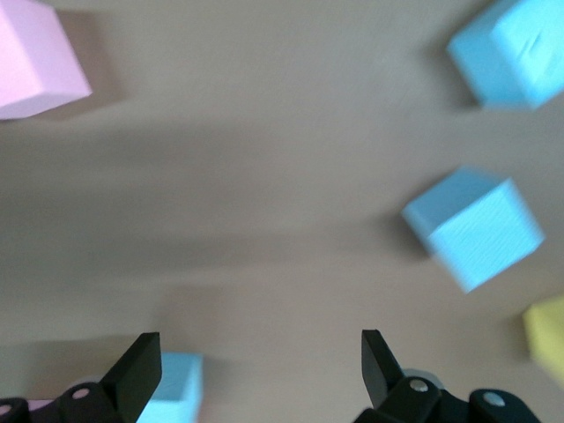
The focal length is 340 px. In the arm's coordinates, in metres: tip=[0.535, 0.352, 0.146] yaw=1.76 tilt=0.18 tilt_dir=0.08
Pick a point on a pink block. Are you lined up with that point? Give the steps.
Pink block: pixel (41, 77)
Spot straight below the gripper: (273, 231)
Offset right in the image ≈ -0.142 m
Offset up in the image ≈ 0.125 m
Image right, in the arm's axes = (cos(yaw), sin(yaw)) = (cos(1.76), sin(1.76)) = (-0.188, 0.982)
Image up, in the arm's axes = (-sin(yaw), cos(yaw)) = (-0.982, -0.188)
Move = offset right * image right + offset up * image up = -0.142 * (-0.188, 0.982) + 0.125 * (-0.982, -0.188) = (-0.096, -0.163) m
Target = tip + move = (0.535, 0.352) + (-0.096, -0.163) = (0.439, 0.189) m
Length of the move = sqrt((-0.096)^2 + (-0.163)^2) = 0.189 m
Lined up (within 0.02 m)? 0.189 >= 0.02, so no
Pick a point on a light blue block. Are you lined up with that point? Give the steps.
Light blue block: pixel (174, 401)
Spot straight below the gripper: (273, 231)
Offset right in the image ≈ -0.085 m
Offset up in the image ≈ -0.135 m
Image right, in the arm's axes = (cos(yaw), sin(yaw)) = (cos(1.76), sin(1.76)) = (-0.188, 0.982)
Image up, in the arm's axes = (-sin(yaw), cos(yaw)) = (-0.982, -0.188)
Move = offset right * image right + offset up * image up = -0.085 * (-0.188, 0.982) + (-0.135) * (-0.982, -0.188) = (0.149, -0.058) m
Target = tip + move = (0.535, 0.352) + (0.149, -0.058) = (0.684, 0.294) m
Length of the move = sqrt(0.149^2 + (-0.058)^2) = 0.160 m
Lined up (within 0.02 m)? 0.160 >= 0.02, so no
